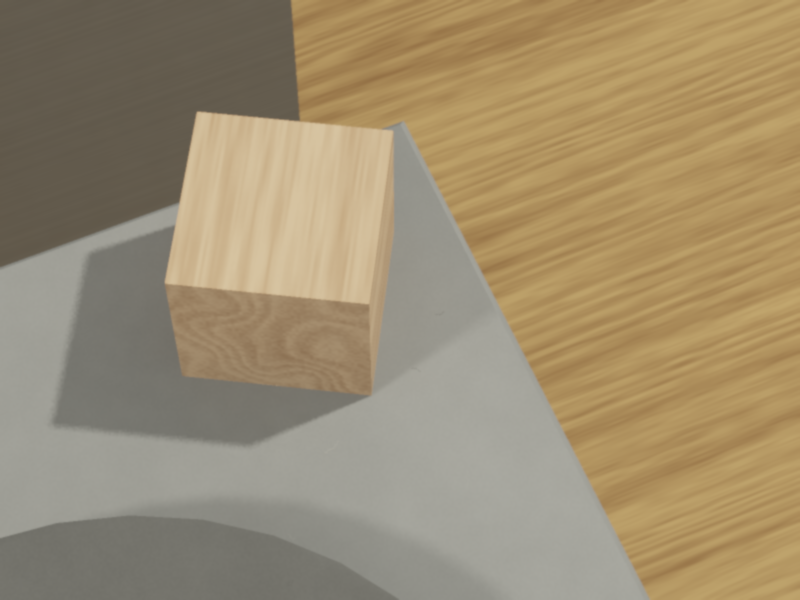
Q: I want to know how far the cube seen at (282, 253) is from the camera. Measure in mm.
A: Close to 616 mm.
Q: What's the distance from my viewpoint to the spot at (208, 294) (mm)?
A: That's 614 mm.
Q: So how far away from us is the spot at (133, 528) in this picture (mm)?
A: Its depth is about 611 mm.
